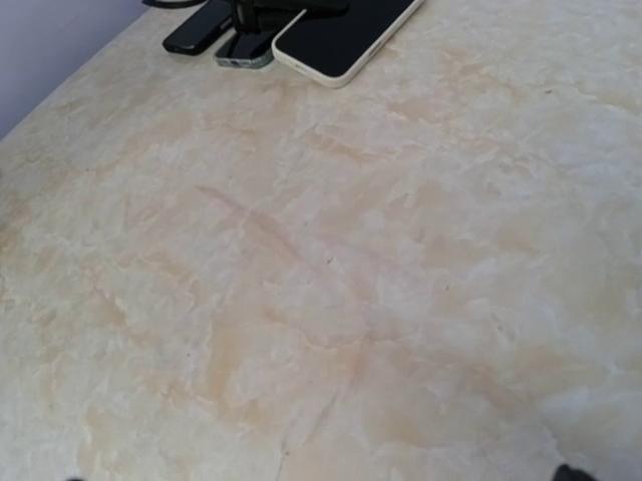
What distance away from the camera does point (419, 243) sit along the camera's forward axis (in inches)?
11.39

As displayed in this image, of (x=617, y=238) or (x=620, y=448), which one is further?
(x=617, y=238)

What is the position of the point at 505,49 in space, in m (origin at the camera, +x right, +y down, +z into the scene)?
(0.145, -0.146, 0.364)

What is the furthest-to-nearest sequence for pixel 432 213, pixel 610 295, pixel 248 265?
1. pixel 248 265
2. pixel 432 213
3. pixel 610 295

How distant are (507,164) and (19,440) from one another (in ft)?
1.21

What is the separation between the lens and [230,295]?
1.038ft

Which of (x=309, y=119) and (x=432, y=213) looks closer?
(x=432, y=213)

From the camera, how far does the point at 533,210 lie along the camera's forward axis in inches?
10.79

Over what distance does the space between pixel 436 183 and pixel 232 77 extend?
0.854ft

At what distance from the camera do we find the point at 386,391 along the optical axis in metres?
0.24

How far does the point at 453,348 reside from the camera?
0.804 feet

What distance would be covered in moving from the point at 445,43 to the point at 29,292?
1.321 feet

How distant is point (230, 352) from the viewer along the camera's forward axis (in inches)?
11.46

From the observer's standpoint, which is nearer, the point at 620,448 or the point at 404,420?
the point at 620,448

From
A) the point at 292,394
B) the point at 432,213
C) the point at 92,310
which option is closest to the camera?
the point at 292,394

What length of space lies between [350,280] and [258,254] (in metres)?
0.07

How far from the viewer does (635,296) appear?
0.22m

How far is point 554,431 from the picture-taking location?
0.20 m

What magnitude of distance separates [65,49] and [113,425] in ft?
1.98

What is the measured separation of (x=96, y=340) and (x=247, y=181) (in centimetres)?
15.7

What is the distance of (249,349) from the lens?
0.29 metres

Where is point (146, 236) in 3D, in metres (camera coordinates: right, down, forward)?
(-0.130, -0.003, 0.381)

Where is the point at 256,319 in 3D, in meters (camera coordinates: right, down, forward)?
(-0.035, 0.046, 0.298)
